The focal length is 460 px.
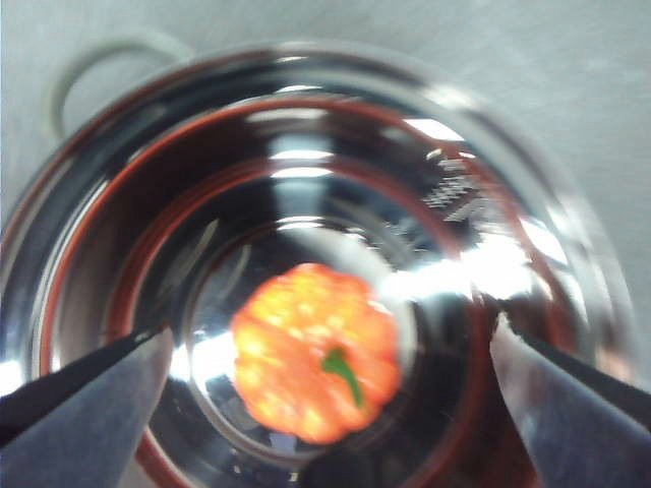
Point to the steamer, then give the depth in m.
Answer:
(306, 71), 0.205 m

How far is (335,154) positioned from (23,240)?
0.147 metres

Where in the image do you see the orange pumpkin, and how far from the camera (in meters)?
[317, 351], 0.193 meters

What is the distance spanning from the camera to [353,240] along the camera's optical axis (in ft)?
0.918

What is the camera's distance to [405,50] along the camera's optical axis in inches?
13.79

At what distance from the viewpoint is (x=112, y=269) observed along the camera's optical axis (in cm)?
22.3

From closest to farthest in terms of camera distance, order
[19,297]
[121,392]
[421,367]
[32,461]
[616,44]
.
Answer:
[32,461] → [121,392] → [19,297] → [421,367] → [616,44]

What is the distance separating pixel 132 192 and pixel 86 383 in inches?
5.78

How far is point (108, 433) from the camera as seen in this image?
0.085 metres

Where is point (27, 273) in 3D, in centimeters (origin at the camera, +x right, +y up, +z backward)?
(-12.5, -1.3, -18.8)

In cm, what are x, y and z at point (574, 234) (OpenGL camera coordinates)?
(9.6, 0.3, -18.4)

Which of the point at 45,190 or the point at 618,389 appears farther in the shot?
the point at 45,190

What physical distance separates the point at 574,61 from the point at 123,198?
349 millimetres

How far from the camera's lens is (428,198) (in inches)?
9.44

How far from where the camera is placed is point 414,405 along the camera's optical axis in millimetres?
260

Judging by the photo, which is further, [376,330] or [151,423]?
[376,330]

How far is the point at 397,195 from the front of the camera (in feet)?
0.829

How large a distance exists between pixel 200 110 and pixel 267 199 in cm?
6.9

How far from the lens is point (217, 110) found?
209 mm
